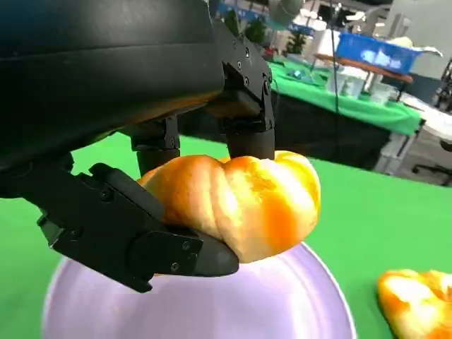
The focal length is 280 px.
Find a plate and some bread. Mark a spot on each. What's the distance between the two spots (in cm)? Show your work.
Plate: at (284, 296), depth ≈ 21.9 cm
Bread: at (414, 299), depth ≈ 21.5 cm
Gap in the image plane ≈ 10.1 cm
Depth gap = 21.9 − 21.5 = 0.4 cm
Distance = √(gap in the image plane² + depth gap²) = √(10.1² + 0.4²) = 10.1 cm
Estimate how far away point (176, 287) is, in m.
0.206
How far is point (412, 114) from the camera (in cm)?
83.7
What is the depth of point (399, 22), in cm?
126.2
